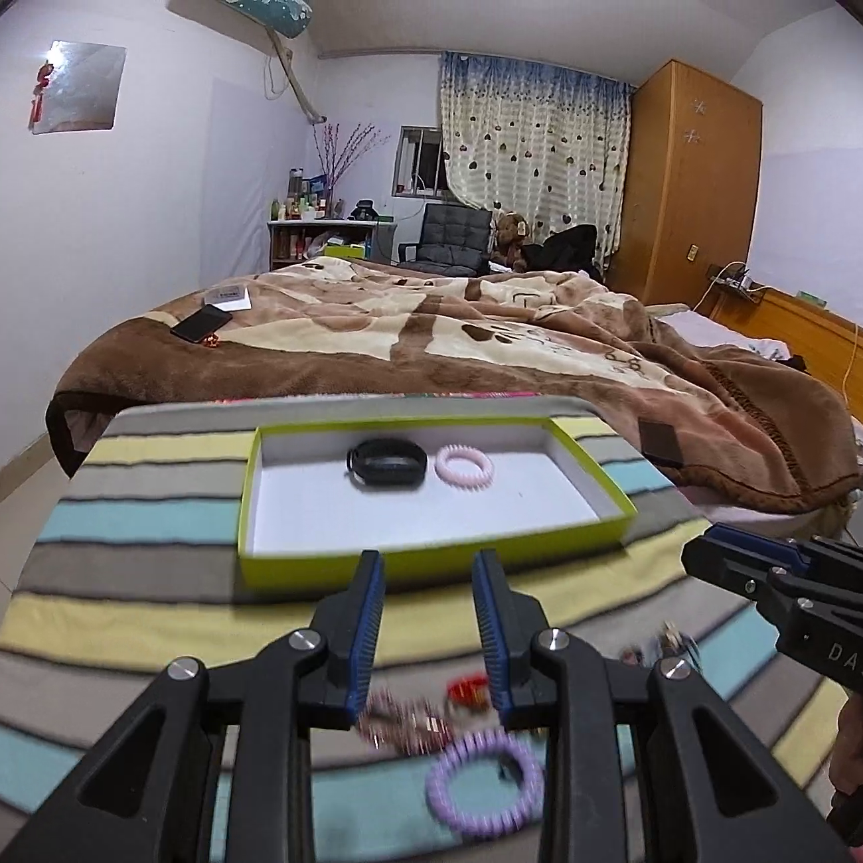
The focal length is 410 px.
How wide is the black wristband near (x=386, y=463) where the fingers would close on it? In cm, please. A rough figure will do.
7 cm
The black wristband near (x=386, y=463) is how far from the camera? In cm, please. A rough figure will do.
32 cm
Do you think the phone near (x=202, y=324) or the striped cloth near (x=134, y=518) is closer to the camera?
the striped cloth
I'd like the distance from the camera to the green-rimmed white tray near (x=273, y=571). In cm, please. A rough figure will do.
21 cm
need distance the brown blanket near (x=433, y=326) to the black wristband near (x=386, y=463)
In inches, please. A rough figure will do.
27 in
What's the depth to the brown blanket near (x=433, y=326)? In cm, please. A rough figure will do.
92 cm
